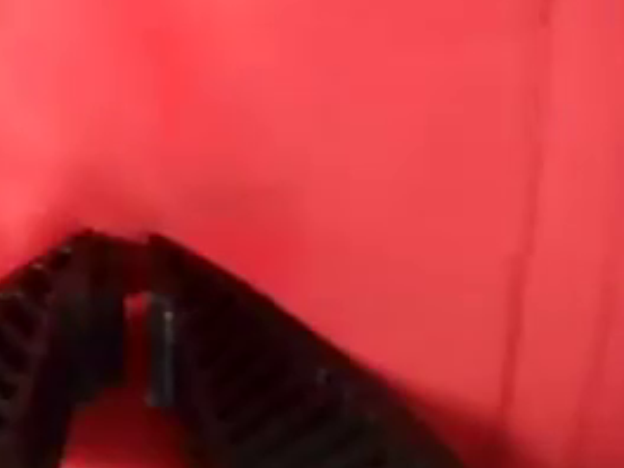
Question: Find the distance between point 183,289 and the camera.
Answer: 12.4 centimeters

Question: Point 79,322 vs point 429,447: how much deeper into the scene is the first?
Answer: 2.0 centimeters

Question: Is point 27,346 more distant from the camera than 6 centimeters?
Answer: yes

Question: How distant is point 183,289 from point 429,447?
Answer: 3.6 centimeters

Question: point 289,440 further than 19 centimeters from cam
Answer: no

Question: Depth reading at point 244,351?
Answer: 11.4 centimeters

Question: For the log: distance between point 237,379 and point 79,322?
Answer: 2.3 centimeters

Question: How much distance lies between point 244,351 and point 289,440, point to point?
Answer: 1.5 centimeters

